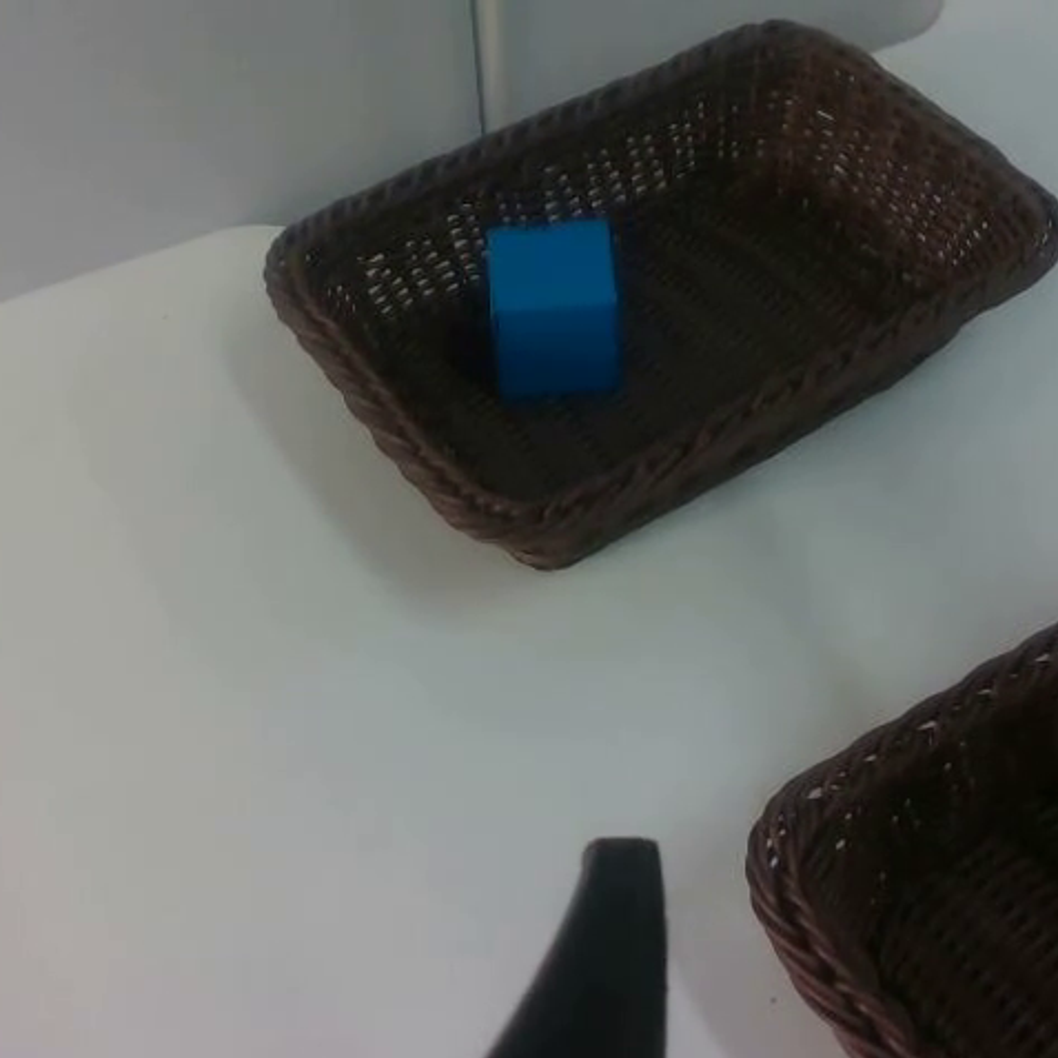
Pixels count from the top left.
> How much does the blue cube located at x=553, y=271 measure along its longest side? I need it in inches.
2.7
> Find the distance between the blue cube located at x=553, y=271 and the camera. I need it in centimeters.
54.0
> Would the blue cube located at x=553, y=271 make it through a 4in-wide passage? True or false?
true
